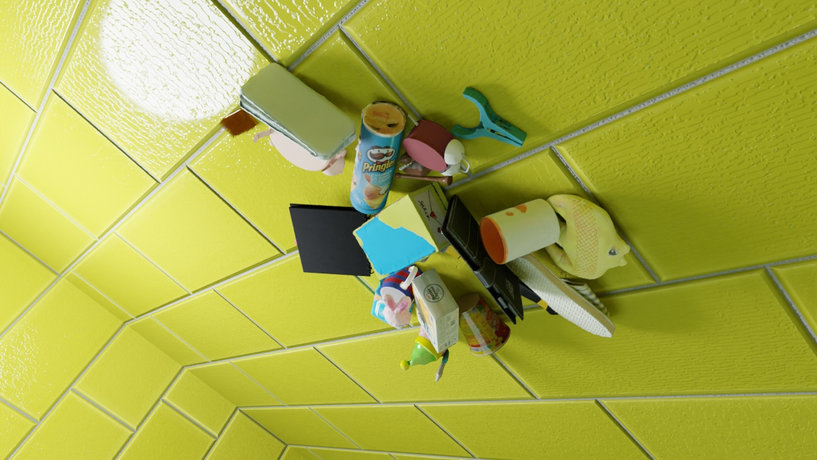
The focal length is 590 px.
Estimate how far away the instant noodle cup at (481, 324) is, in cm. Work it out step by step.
Endpoints: (458, 299), (501, 347)
Actual size ≈ 14.0 cm
Size in pixels = √((501 − 458)² + (347 − 299)²) = 64 px
Distance from the camera = focal length × actual size / size in pixels = 590 × 14.0 / 64 = 129.1 cm
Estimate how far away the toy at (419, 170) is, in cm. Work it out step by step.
Endpoints: (394, 173), (452, 182)
Actual size ≈ 10.1 cm
Size in pixels = √((452 − 394)² + (182 − 173)²) = 59 px
Distance from the camera = focal length × actual size / size in pixels = 590 × 10.1 / 59 = 101.0 cm
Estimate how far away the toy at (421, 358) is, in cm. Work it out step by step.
Endpoints: (424, 331), (402, 369)
Actual size ≈ 10.6 cm
Size in pixels = √((424 − 402)² + (369 − 331)²) = 44 px
Distance from the camera = focal length × actual size / size in pixels = 590 × 10.6 / 44 = 142.1 cm
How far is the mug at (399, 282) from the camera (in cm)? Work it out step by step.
Endpoints: (375, 292), (422, 271)
Actual size ≈ 11.2 cm
Size in pixels = √((422 − 375)² + (292 − 271)²) = 51 px
Distance from the camera = focal length × actual size / size in pixels = 590 × 11.2 / 51 = 129.6 cm
